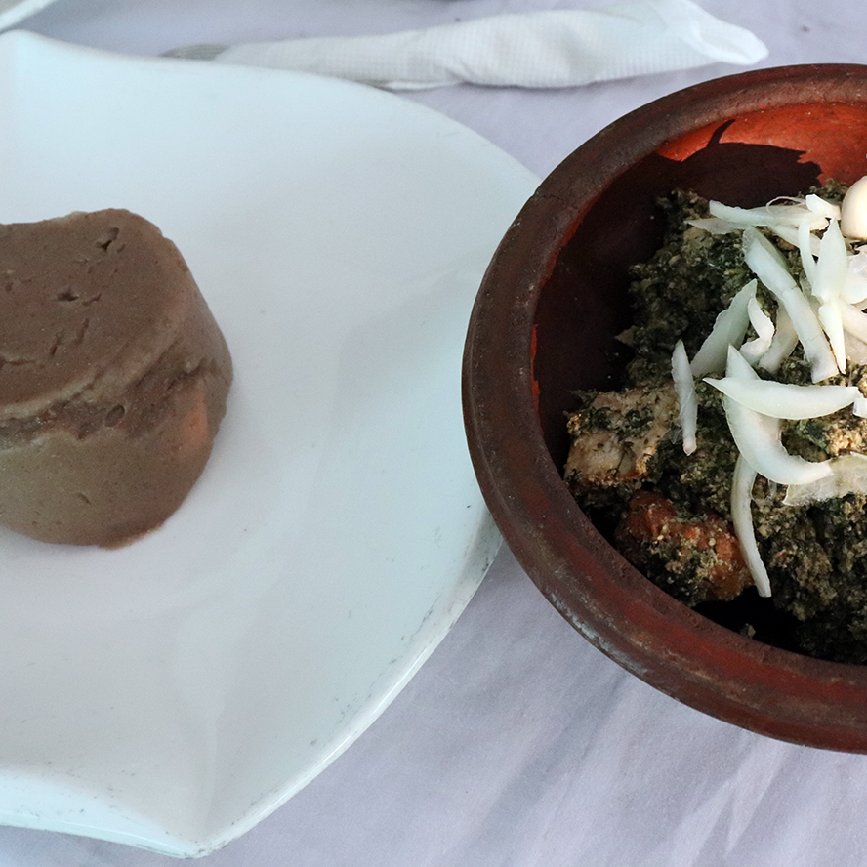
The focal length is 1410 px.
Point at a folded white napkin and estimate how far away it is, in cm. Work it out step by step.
Pixel: (516, 49)
Edge pixels: (169, 54), (758, 40)
Size in pixels = √((758 − 169)² + (54 − 40)²) = 589 px
Physical size ≈ 21.3 cm
Depth = focal length × physical size / size in pixels = 1410 × 21.3 / 589 = 51.0 cm
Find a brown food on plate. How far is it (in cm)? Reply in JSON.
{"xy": [61, 377], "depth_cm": 37.8}
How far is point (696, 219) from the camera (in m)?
0.383
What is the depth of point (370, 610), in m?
0.374
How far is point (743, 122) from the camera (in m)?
0.381
